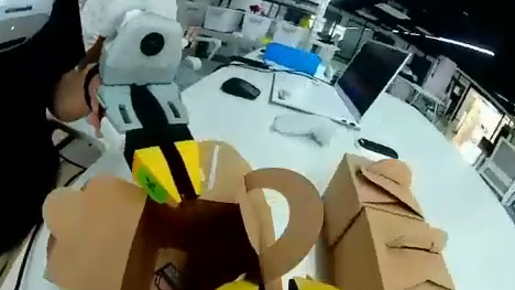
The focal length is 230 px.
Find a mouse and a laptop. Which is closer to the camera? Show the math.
Mouse: pixel (242, 88), depth ~ 54.3 cm
Laptop: pixel (361, 74), depth ~ 67.0 cm
Compare the depths: 54.3 < 67.0
Answer: mouse
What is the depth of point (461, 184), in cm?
57.7
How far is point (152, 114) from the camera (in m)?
0.175
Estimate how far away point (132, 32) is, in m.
0.138
